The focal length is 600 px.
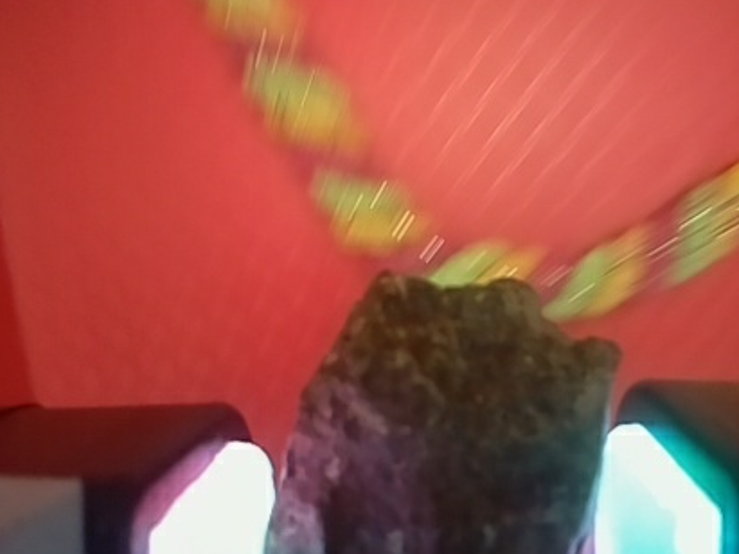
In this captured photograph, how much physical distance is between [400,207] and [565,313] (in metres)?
0.05

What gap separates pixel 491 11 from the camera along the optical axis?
0.491ft

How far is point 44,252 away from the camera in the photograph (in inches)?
6.80

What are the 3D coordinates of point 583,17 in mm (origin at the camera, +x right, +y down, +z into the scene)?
(56, -69, 148)

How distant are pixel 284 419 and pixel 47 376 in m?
0.07

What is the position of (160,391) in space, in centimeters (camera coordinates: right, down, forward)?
(-6.0, 3.3, 17.6)

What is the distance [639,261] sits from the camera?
15.4 centimetres

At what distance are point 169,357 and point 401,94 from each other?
9.9 cm

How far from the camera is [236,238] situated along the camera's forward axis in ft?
0.55

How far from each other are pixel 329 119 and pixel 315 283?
4.5 cm

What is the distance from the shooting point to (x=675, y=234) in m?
0.15

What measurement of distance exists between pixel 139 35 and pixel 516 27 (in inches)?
4.04

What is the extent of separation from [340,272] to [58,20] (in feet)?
0.35

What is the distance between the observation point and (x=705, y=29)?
0.14 metres

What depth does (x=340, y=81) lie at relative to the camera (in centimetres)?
15.6

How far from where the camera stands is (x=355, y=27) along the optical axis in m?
0.15

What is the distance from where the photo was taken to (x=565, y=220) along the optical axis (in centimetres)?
15.7

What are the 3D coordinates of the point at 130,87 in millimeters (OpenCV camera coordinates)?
(-66, -52, 162)
